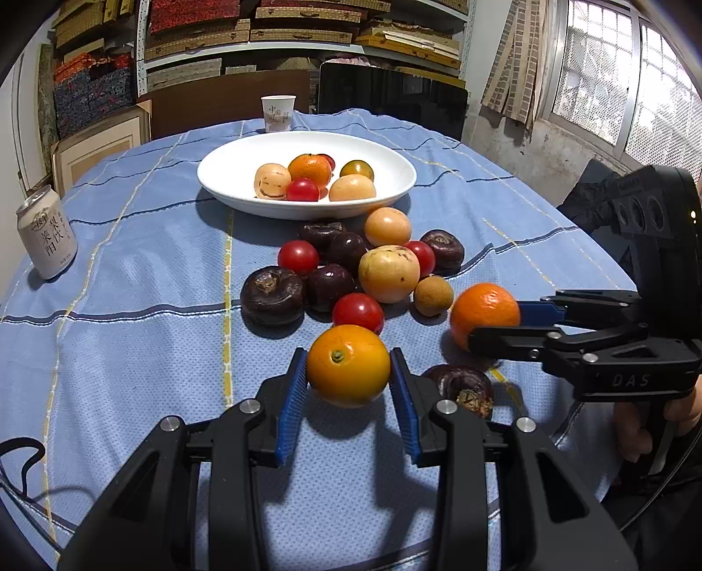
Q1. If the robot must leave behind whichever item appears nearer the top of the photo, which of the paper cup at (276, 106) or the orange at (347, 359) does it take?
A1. The orange

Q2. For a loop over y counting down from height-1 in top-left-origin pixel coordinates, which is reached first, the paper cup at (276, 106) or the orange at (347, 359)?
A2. The orange

